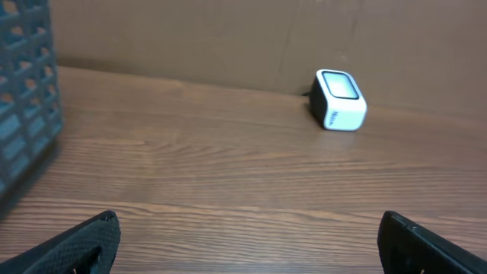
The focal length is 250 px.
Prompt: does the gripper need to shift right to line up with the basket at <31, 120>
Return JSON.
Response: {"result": false}

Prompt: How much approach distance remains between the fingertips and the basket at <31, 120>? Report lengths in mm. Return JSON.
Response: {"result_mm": 163}

